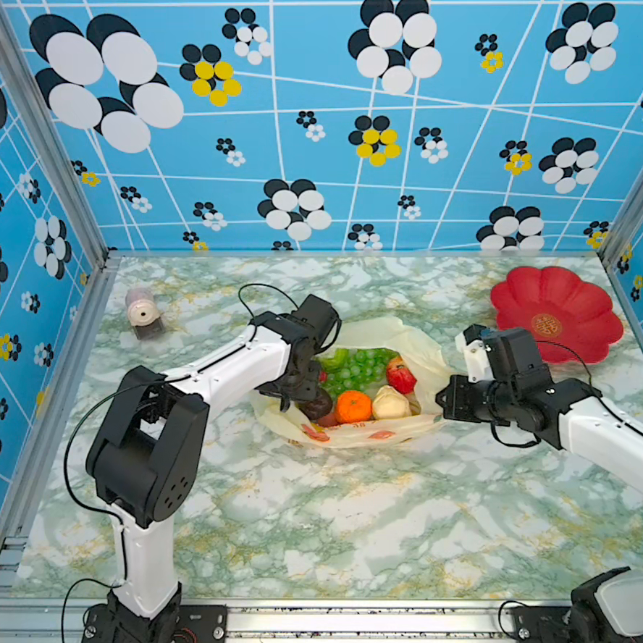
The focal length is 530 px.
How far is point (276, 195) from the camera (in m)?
1.153
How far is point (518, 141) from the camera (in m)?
1.052
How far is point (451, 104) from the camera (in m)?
0.992
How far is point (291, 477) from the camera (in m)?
0.899
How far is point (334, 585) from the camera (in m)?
0.797
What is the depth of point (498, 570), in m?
0.809
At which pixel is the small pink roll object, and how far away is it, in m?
(143, 307), 1.029 m
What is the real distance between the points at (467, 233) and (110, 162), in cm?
79.1
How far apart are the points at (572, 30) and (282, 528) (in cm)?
94.3
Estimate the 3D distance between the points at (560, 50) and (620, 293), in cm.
58.1
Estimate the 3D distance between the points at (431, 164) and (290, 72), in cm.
34.2
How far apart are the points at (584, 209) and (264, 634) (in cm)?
102.8
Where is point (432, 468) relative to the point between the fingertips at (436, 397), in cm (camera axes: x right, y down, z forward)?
-0.3, 12.5, 2.1
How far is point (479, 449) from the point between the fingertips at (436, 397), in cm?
13.3
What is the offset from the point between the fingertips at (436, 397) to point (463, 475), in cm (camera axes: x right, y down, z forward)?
4.8, 13.3, 1.2
